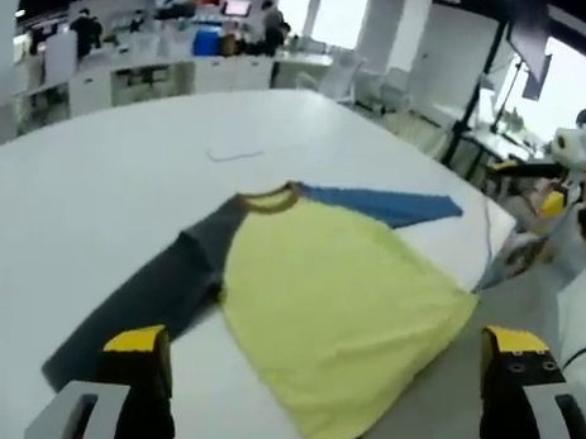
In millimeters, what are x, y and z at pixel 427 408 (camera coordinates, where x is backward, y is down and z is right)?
(-244, 240, 160)

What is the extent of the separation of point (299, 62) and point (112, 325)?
306.3 cm

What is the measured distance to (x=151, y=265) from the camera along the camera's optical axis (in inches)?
14.21

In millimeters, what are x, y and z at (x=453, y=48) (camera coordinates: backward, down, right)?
(-3528, -3173, 2835)

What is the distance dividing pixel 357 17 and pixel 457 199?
17.988ft

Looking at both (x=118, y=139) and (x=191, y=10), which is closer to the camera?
(x=118, y=139)

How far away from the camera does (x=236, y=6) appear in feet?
12.89

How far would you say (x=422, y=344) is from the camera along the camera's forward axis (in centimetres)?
32.0

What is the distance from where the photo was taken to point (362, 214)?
0.54 metres

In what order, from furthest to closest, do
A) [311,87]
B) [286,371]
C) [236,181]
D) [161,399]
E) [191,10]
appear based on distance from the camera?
[191,10]
[311,87]
[236,181]
[286,371]
[161,399]

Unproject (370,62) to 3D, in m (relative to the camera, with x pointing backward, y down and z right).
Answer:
(-3.860, -2.668, 1.236)

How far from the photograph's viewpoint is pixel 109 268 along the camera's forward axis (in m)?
0.34

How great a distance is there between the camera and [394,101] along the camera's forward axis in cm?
328.3

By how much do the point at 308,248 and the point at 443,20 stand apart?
5.57m

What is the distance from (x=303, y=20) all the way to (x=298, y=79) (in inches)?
168.44

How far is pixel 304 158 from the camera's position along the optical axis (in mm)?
690

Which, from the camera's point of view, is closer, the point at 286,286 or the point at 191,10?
the point at 286,286

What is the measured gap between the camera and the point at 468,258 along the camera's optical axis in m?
0.48

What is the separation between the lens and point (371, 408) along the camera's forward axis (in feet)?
0.81

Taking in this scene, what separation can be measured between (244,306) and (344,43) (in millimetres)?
5881

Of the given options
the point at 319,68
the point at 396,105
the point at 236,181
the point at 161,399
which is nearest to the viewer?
the point at 161,399

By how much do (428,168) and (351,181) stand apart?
35.0cm

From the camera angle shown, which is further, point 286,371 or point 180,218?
point 180,218
